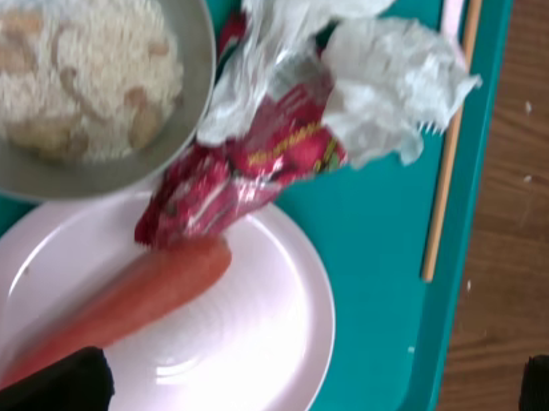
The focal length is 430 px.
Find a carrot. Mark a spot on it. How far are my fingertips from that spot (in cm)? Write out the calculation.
Where the fingertips would meet: pixel (312, 370), depth ~ 9.5 cm
Carrot: pixel (123, 311), depth ~ 20.6 cm
Ahead = object depth - fingertip depth = 20.6 - 9.5 = 11.1 cm
Right of the fingertips ~ -9.2 cm
Down from the fingertips ~ 1.1 cm
Distance = sqrt(ahead**2 + right**2 + down**2) = sqrt(11.1**2 + (-9.2)**2 + 1.1**2) = 14.5 cm
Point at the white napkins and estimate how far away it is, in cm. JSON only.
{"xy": [383, 71], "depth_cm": 17.4}
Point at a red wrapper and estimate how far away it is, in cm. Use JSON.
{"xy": [243, 177], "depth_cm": 18.6}
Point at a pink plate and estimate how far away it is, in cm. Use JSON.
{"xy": [264, 378], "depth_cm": 26.4}
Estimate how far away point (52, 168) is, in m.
0.196
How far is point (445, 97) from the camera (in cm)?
19.7
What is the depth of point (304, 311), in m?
0.260
